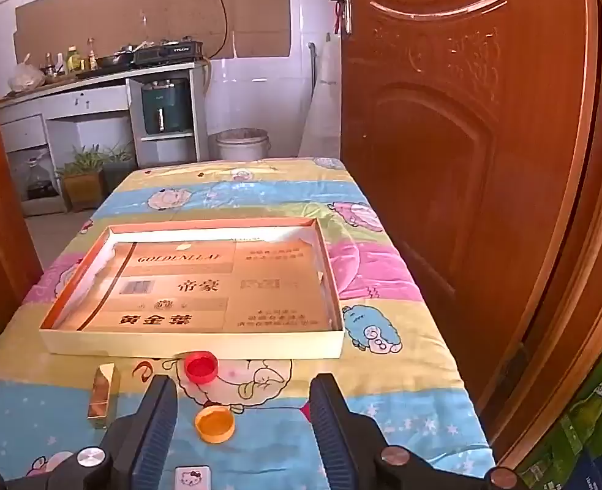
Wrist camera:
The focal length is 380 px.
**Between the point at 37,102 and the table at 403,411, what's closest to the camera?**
The table at 403,411 is closest.

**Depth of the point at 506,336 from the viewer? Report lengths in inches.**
It's about 25.9 in away.

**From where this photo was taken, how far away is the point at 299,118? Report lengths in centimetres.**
227.6 cm, roughly.

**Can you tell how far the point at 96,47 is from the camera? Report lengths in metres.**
About 1.870 m from the camera.

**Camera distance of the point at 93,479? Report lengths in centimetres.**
It's about 5.9 cm away.

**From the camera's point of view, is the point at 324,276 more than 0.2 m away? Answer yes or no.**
Yes.

